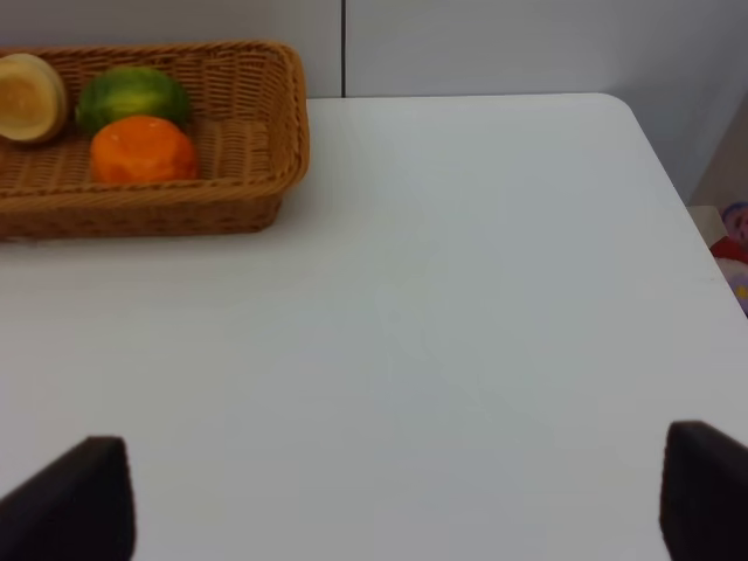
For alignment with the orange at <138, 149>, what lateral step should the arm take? 169 mm left
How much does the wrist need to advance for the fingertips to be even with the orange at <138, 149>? 403 mm
